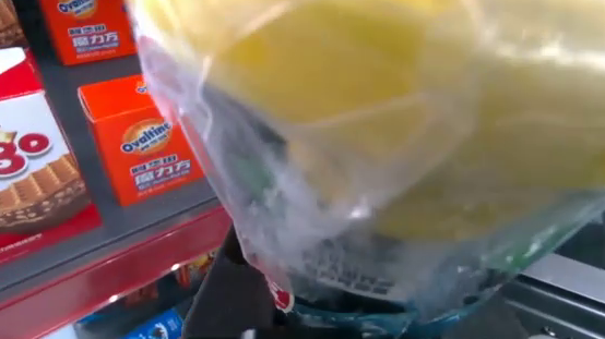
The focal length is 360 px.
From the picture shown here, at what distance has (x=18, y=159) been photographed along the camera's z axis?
220 millimetres

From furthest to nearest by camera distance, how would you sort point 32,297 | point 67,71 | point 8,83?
1. point 67,71
2. point 32,297
3. point 8,83

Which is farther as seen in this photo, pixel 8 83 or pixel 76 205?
pixel 76 205

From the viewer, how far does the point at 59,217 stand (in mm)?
269

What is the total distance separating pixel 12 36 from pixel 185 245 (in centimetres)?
27.4

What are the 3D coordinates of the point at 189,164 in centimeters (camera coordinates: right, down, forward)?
(-10.2, -0.5, 33.0)

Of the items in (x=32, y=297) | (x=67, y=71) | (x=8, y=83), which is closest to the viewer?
(x=8, y=83)

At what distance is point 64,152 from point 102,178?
94 millimetres

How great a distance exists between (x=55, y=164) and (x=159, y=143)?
2.95 inches

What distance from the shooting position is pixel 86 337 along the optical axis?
21.94 inches

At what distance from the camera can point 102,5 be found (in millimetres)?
402

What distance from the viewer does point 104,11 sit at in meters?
0.407

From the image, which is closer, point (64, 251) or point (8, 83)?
point (8, 83)

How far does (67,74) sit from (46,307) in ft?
0.887

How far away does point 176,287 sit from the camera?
2.070ft

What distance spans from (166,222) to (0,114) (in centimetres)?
14.8

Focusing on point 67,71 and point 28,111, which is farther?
point 67,71

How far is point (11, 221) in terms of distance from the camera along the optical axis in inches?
9.61

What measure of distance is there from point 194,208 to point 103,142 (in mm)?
100

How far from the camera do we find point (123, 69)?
451 millimetres

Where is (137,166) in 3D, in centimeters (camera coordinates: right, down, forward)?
(-13.4, -0.2, 29.4)

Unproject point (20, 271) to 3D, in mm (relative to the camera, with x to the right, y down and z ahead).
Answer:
(-207, 75, 262)

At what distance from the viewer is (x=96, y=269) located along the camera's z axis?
0.943 ft
